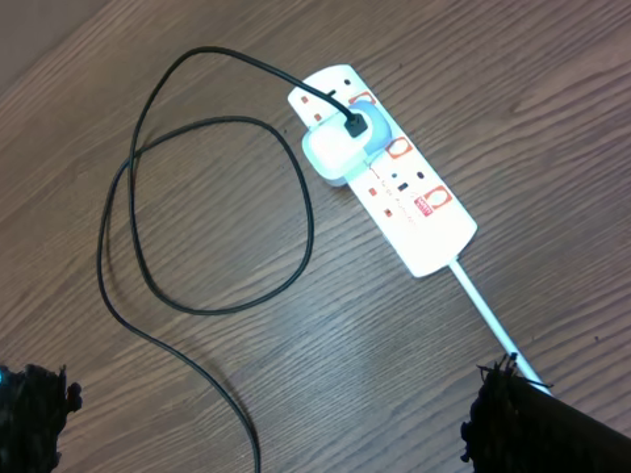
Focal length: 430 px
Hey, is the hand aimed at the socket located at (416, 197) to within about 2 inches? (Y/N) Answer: N
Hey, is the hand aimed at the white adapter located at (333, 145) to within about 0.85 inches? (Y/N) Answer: N
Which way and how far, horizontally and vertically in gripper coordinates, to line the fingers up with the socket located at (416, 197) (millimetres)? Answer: Go 116 millimetres right and 47 millimetres down.
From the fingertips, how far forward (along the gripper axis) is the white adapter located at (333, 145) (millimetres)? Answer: 274 millimetres forward.
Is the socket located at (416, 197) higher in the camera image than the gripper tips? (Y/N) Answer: Y.
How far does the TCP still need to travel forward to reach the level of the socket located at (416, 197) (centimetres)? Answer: That'd be 26.2 centimetres.
